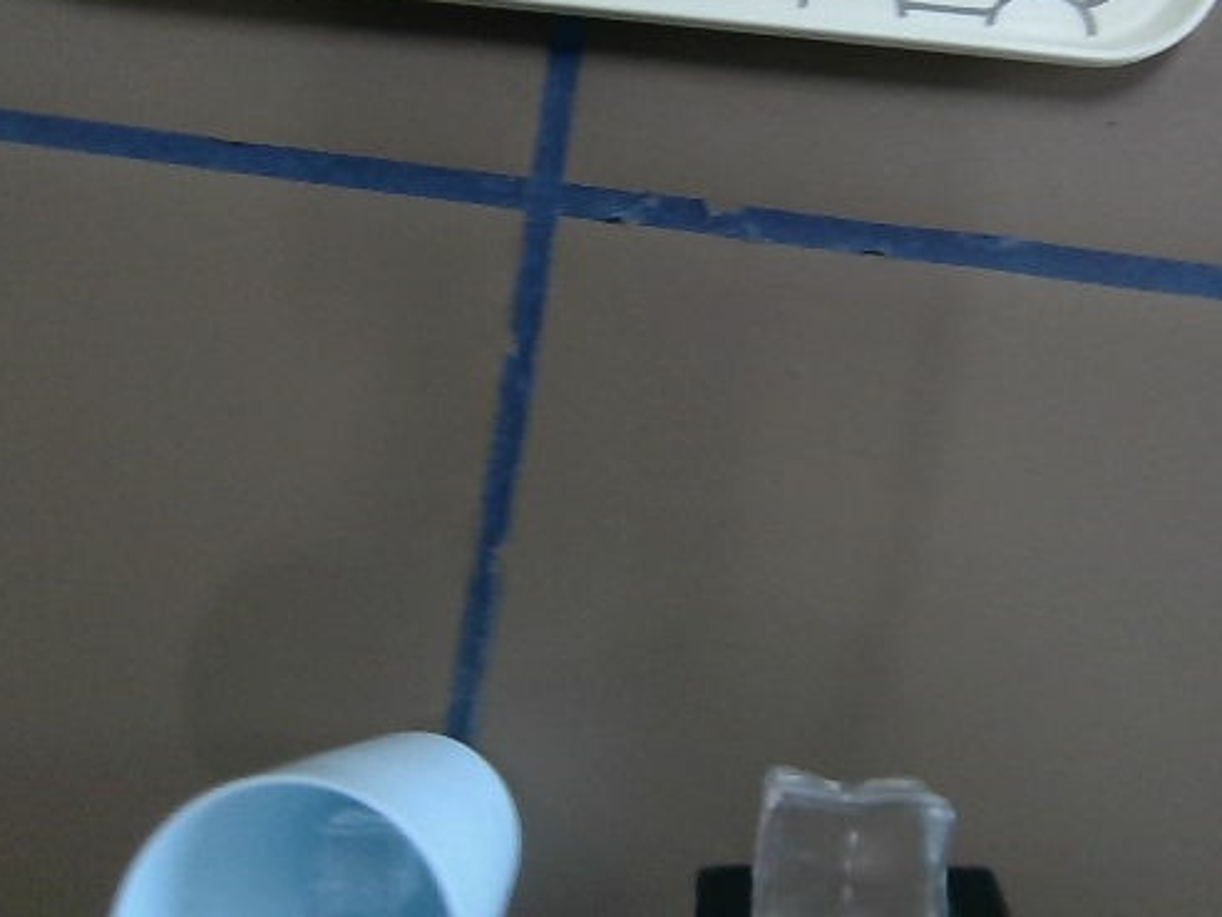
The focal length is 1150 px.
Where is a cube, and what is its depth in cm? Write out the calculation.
Pixel: (860, 846)
Edge pixels: (756, 841), (946, 857)
Apparent size = sqrt((946 - 756)^2 + (857 - 841)^2) = 191 px
Actual size: about 2.6 cm
Distance = focal length * actual size / apparent size = 1150 * 2.6 / 191 = 15.7 cm
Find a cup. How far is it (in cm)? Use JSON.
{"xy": [321, 846], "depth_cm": 30.3}
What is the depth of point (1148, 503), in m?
0.319
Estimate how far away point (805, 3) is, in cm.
33.8
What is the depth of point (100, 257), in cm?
34.3
